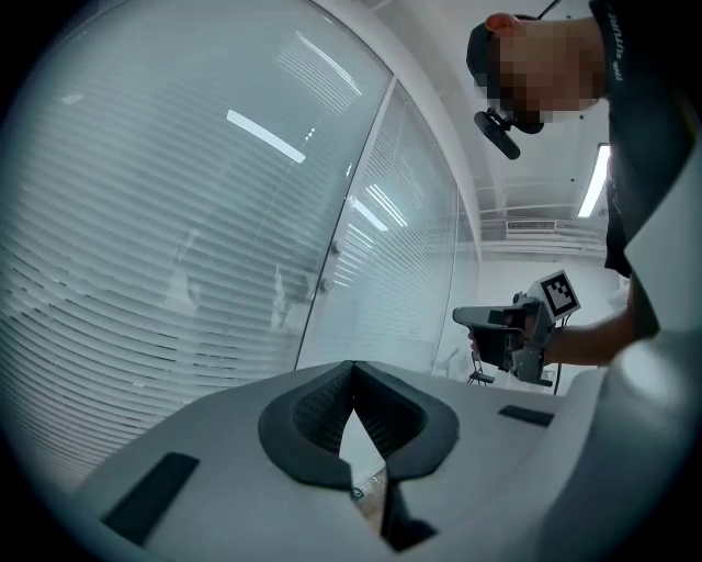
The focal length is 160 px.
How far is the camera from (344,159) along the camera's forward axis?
1.352 feet

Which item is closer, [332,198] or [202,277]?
[202,277]

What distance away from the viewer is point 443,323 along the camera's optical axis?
1.146 m

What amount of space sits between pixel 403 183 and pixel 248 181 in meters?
0.595

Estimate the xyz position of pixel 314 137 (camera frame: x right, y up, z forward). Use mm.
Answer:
(-96, 362, 339)

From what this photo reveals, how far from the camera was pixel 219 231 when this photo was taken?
0.784ft

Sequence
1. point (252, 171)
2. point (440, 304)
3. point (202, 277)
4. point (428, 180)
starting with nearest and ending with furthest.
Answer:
point (202, 277) → point (252, 171) → point (428, 180) → point (440, 304)

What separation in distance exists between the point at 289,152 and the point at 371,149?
12.01 inches

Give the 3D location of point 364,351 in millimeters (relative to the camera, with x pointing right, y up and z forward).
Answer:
(42, -237, 523)

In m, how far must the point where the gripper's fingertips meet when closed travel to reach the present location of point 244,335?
0.281

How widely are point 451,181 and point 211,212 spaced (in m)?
1.659

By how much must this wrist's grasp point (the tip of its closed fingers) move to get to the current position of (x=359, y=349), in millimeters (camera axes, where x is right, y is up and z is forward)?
(15, -167, 394)

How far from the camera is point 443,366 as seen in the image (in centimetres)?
133.5

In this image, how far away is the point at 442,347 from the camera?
1.204m

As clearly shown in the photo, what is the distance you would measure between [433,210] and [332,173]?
2.425 ft

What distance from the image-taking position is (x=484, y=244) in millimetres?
2865

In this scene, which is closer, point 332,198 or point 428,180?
point 332,198

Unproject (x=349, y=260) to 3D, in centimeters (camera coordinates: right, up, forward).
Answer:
(-0.7, 5.4, 44.7)

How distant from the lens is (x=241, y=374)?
0.275 meters

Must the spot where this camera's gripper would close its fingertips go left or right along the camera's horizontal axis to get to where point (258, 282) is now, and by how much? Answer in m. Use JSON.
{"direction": "left", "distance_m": 0.189}

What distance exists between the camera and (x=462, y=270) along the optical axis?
1504 millimetres

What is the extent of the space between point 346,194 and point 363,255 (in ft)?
0.584

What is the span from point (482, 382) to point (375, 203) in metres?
3.153

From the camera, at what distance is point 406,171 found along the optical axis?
2.123ft

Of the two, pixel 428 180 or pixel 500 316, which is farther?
pixel 428 180

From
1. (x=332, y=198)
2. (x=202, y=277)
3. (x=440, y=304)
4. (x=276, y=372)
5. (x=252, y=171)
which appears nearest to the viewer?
(x=202, y=277)

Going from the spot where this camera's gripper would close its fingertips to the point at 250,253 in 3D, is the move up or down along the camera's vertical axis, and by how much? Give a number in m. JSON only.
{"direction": "up", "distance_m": 0.105}
